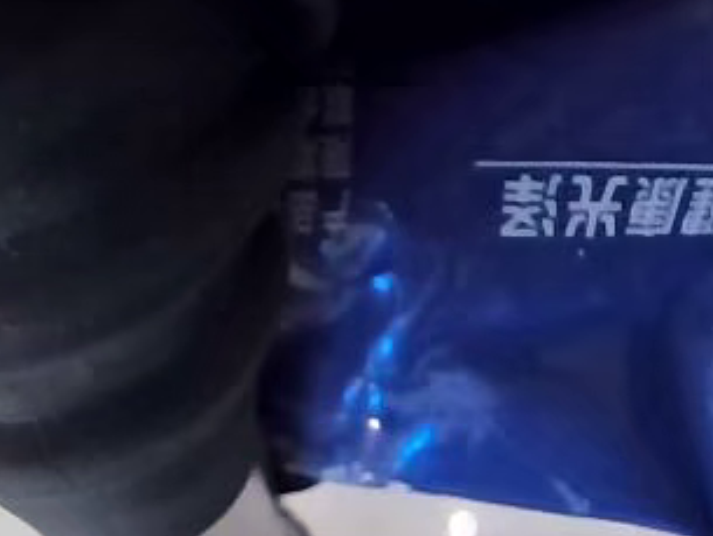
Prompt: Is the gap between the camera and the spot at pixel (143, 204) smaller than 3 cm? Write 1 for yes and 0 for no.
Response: 0

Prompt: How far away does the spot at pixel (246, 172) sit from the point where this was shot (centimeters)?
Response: 7.2 cm.

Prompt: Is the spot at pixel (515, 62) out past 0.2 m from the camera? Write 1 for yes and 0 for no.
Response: 0

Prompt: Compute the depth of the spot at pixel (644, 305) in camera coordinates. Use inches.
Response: 3.5 in.

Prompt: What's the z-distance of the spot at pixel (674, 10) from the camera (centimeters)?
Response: 9.6 cm.

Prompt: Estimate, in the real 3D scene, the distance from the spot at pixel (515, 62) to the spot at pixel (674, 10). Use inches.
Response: 0.8 in.

